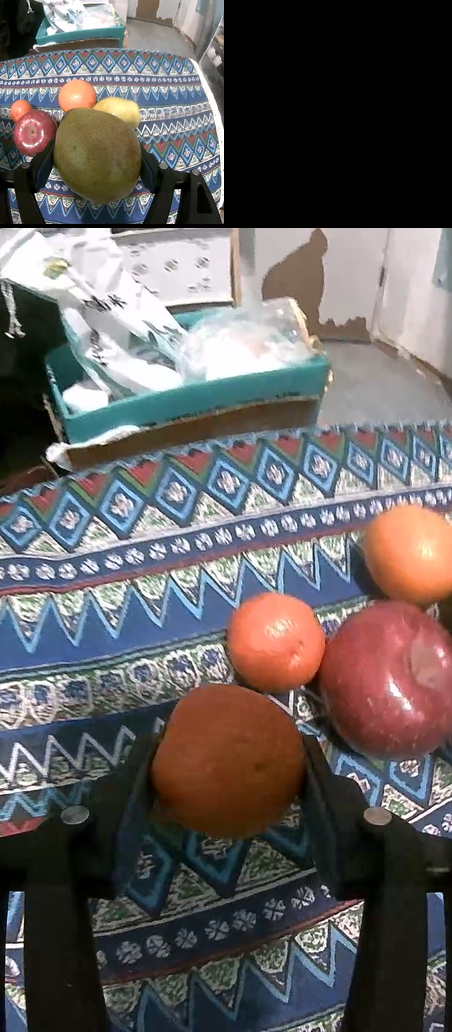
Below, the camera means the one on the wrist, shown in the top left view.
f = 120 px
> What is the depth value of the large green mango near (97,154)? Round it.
Somewhere near 8 centimeters.
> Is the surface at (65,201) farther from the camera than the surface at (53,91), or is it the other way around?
The surface at (53,91) is farther.
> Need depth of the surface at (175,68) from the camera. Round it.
The surface at (175,68) sits about 26 centimeters away.
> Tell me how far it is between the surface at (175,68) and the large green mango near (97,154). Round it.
It comes to 29 centimeters.
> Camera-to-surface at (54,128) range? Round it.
Around 16 centimeters.
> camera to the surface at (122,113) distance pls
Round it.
Depth: 16 centimeters.
